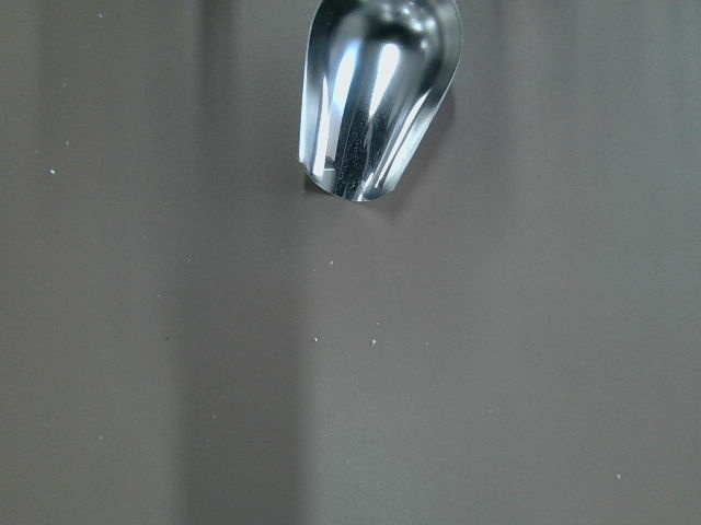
| point-to-point distance the surface at column 221, row 359–the metal scoop at column 377, row 94 | 212 millimeters |
| depth of the metal scoop at column 377, row 94 | 334 millimeters |
| measured depth of the surface at column 342, row 158 | 342 millimeters |
| the surface at column 66, row 427 z distance from camera | 364 millimeters |
| viewer distance to the surface at column 437, row 509 | 353 millimeters |
